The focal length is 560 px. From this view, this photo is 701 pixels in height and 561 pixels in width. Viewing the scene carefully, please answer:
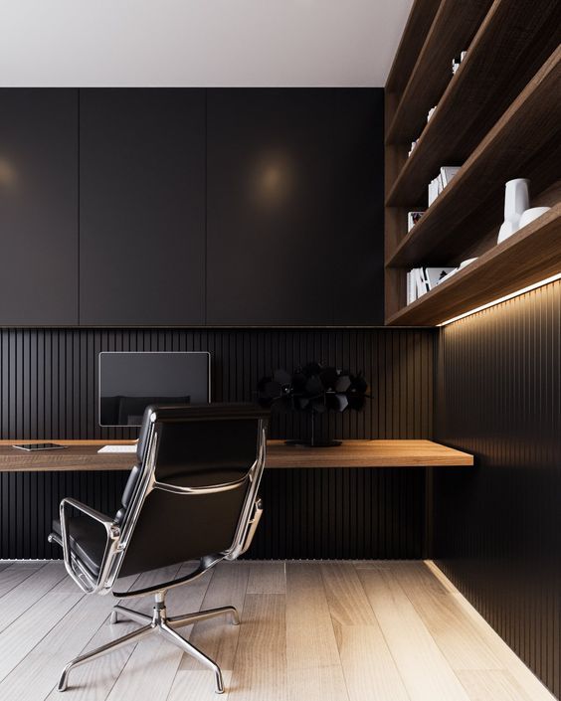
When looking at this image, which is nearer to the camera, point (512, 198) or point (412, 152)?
point (512, 198)

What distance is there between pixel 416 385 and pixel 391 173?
1266 mm

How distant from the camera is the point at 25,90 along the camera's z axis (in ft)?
10.1

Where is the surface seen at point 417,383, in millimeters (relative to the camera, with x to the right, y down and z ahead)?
(843, 202, 3445)

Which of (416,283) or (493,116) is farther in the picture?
(416,283)

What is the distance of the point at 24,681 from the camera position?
2.01 meters

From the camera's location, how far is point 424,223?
2371mm

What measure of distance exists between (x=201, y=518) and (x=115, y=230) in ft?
5.76

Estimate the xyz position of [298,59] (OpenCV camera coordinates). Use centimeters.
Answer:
(9, -149, 286)

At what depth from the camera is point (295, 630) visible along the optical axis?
95.0 inches

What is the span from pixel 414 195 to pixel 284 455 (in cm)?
150

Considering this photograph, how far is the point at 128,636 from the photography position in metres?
2.08

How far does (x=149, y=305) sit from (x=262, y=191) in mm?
884

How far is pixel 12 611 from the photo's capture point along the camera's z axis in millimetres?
2639

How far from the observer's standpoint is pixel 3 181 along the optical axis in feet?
10.1

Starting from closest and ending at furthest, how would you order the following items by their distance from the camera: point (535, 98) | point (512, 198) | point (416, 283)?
point (535, 98) < point (512, 198) < point (416, 283)

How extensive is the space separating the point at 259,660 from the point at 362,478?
1457 mm

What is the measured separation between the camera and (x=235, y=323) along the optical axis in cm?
308

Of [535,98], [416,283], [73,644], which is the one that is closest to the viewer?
[535,98]

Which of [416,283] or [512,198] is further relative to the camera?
[416,283]

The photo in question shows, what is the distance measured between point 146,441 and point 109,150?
1.95 metres

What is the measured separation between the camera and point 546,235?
141 centimetres

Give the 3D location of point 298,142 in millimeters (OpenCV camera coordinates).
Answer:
(102, -1155, 3105)
